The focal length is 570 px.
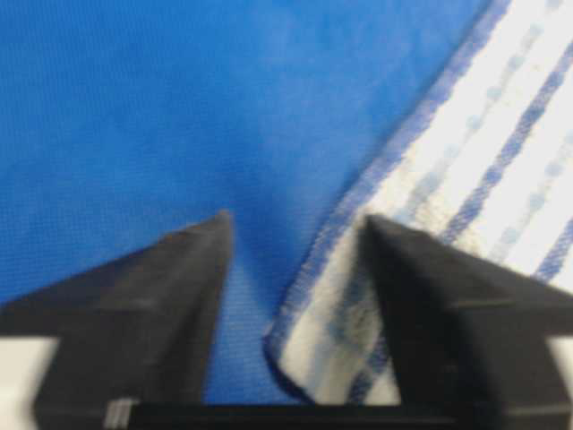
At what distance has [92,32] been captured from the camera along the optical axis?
0.529 feet

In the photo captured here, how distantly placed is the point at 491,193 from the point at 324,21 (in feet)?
0.224

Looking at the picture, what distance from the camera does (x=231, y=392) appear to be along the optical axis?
5.72 inches

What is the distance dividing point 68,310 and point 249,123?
0.090 metres

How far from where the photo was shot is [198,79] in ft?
0.529

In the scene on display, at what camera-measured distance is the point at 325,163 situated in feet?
0.521

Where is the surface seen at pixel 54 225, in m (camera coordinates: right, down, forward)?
(-0.059, 0.004, 0.151)

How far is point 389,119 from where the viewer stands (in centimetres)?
16.4

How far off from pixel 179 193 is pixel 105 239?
2.3 cm

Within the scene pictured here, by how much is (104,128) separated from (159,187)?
0.076 feet

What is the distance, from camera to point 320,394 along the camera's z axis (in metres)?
0.144

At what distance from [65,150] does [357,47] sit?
8.8 centimetres

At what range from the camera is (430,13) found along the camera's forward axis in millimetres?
170

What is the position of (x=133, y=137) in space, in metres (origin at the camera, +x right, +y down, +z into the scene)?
(-0.039, -0.020, 0.157)

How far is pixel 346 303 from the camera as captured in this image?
0.490 ft

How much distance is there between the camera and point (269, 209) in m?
0.155

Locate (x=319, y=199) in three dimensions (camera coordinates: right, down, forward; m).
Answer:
(0.012, -0.003, 0.156)

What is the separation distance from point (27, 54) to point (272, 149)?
2.94 inches
